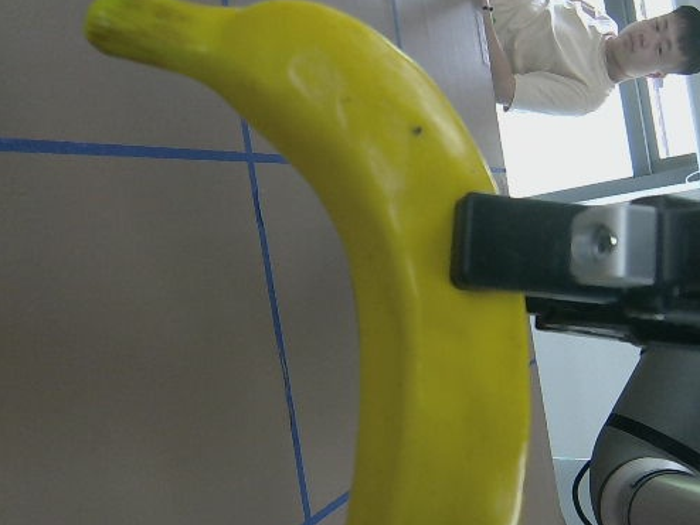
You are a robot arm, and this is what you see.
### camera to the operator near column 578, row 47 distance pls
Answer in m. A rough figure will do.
2.05

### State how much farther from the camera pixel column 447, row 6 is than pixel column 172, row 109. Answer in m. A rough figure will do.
0.60

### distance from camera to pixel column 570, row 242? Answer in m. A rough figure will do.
0.14

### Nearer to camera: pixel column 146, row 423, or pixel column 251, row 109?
pixel column 251, row 109

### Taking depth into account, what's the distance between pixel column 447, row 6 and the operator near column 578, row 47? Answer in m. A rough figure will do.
1.01

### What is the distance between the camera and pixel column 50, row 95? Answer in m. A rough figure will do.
0.51

